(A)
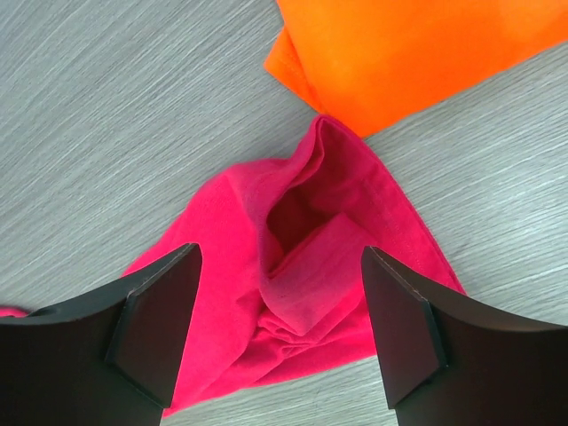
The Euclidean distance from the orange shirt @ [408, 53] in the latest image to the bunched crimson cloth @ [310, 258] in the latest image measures 128mm.
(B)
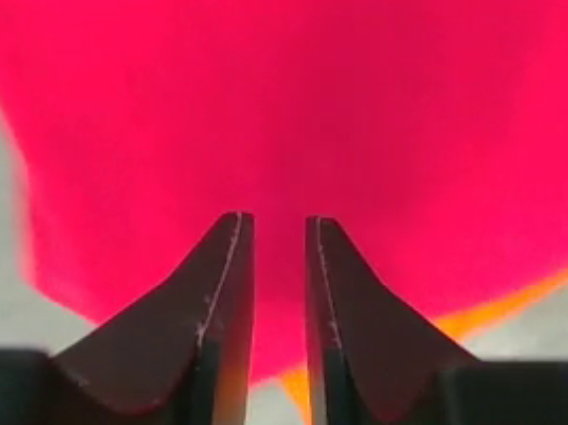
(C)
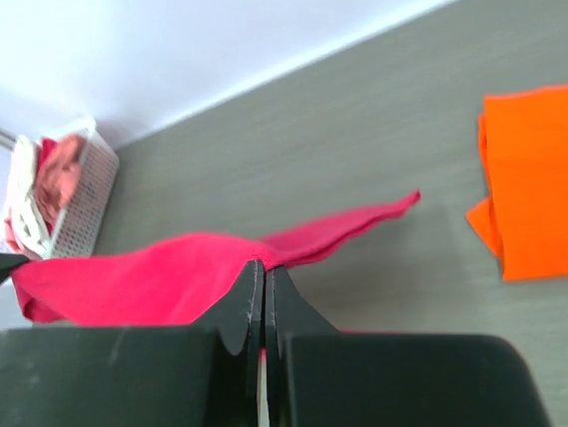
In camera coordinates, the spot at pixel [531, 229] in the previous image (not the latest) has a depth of 198mm.
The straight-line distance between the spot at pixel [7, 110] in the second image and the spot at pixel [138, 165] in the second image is 37mm.
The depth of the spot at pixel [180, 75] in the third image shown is 715mm.
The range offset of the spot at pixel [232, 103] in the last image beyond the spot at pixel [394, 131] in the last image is 201mm.
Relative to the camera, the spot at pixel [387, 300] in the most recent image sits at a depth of 444mm.
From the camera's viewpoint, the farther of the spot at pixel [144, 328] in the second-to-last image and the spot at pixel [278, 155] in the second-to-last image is the spot at pixel [278, 155] in the second-to-last image.
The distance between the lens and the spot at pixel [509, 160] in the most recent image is 404mm.
